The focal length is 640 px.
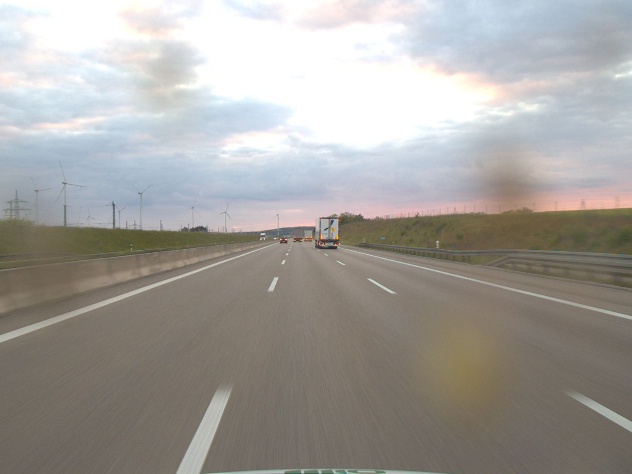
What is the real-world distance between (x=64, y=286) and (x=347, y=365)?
989 centimetres

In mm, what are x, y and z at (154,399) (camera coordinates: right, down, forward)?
(-1506, 1451, 5928)

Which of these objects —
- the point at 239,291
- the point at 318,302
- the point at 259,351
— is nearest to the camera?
the point at 259,351

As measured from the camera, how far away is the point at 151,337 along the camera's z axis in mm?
9634

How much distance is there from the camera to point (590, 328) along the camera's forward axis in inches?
435

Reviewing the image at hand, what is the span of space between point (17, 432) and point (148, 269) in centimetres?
1926

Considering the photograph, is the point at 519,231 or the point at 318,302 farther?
the point at 519,231

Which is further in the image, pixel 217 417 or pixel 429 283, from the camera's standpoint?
pixel 429 283

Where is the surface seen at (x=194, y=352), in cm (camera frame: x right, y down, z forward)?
(-161, 145, 838)

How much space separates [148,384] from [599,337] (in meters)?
7.06

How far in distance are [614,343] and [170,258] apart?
21.9 meters

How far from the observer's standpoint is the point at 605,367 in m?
7.73

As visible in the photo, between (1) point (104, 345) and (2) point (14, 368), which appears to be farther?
(1) point (104, 345)

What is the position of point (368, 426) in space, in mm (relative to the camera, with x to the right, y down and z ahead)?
(425, 1469, 5224)

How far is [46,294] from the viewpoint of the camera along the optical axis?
13.9 metres

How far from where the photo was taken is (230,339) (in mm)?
9407

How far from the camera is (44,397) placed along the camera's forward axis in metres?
5.95

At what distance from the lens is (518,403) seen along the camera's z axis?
234 inches

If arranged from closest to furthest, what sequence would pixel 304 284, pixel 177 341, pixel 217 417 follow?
pixel 217 417, pixel 177 341, pixel 304 284

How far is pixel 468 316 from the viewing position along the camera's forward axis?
12554mm

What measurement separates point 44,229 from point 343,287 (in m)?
67.4

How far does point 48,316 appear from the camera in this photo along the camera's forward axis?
12.0 m

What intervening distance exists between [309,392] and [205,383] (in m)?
1.12
